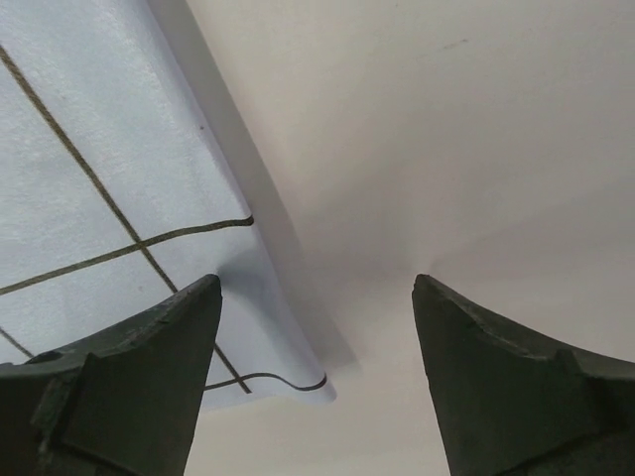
> Please determine how far apart the surface at [365, 382] and the surface at [379, 168] are.
115 millimeters.
> I want to know how far the surface at [113, 17] is from the camera.
103 millimeters.
> Is the distance from the camera to the surface at [171, 128] greater than the distance to the surface at [139, 383]?
Yep.
> What's the distance from my viewpoint to the surface at [35, 40]?
106 millimeters.
> Give the depth of the surface at [379, 168] relative to the camera.
130 millimeters.
> What's the depth of the surface at [365, 382] in this frame?
194 millimeters.
> How far from the camera would you say the surface at [455, 294] is?
119 millimeters.
> Tell me how far it is between the surface at [455, 294] and the surface at [113, 17].
125 millimeters.
